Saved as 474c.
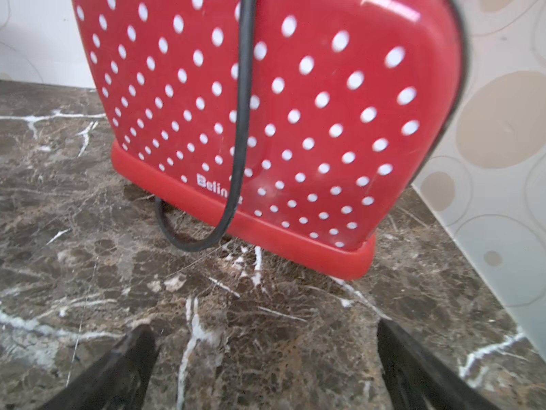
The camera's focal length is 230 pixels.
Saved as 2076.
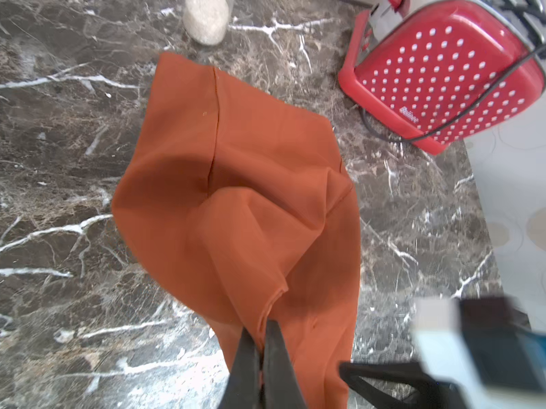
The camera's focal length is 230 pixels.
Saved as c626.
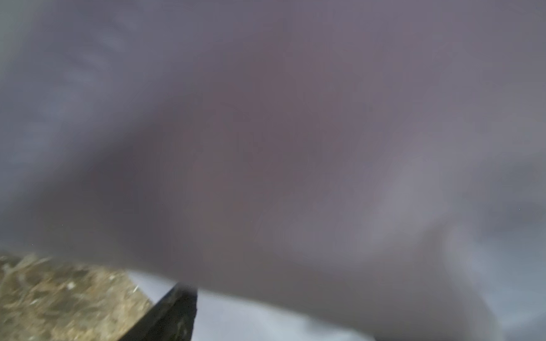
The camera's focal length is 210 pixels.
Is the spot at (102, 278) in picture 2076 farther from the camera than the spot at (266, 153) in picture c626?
Yep

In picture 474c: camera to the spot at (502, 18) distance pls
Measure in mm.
Around 282 mm

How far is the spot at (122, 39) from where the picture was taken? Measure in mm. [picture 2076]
Around 289 mm

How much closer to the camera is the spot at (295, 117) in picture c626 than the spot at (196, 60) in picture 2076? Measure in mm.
233 mm

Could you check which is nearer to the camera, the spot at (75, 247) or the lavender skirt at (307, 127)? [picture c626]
The lavender skirt at (307, 127)

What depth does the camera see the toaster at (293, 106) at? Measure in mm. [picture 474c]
Around 124 mm

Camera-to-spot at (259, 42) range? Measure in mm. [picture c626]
Around 89 mm

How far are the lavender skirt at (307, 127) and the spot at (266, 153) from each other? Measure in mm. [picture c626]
Around 23 mm

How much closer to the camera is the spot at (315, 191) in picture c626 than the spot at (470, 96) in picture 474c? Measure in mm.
212 mm

